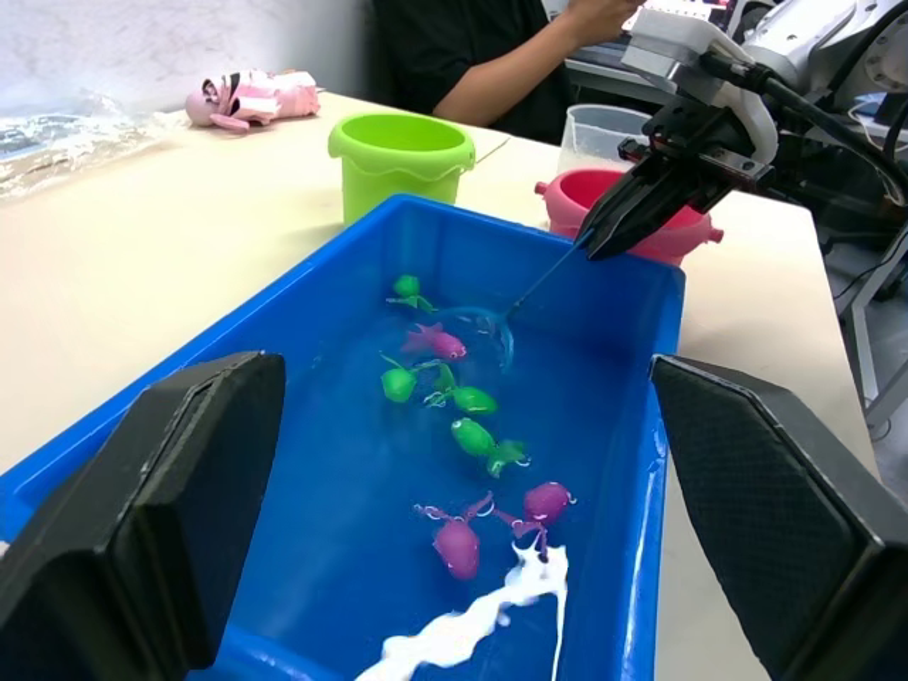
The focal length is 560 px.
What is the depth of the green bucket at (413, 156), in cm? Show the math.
True size: about 11.0 cm
Opposite edges: (342, 172), (472, 144)
Apparent size = sqrt((472 - 342)^2 + (172 - 144)^2) = 133 px
Depth = focal length * true size / apparent size = 560 * 11.0 / 133 = 46.3 cm
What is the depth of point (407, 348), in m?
0.346
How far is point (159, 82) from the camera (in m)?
0.740
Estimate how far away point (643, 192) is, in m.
0.316
